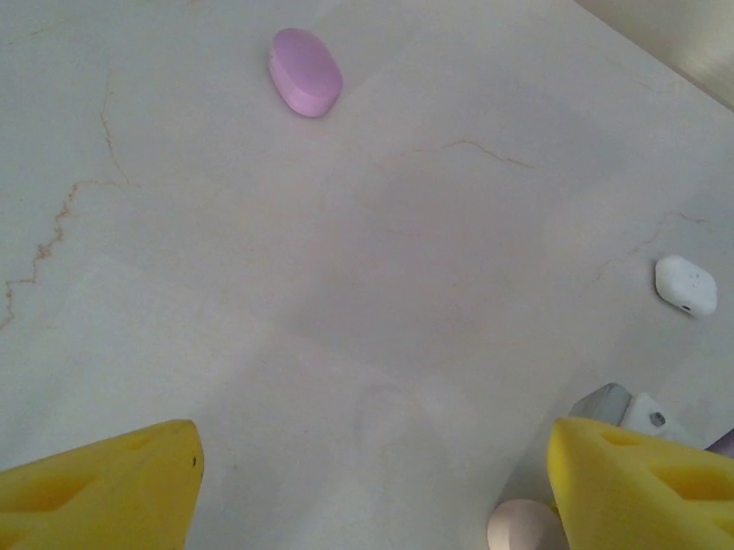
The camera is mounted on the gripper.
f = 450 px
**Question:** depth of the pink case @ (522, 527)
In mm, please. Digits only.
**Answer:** 244

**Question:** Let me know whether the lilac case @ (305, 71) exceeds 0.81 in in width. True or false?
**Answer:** true

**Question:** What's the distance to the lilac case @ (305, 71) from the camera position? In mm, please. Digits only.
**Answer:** 294

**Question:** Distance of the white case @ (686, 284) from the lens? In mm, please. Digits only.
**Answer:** 379

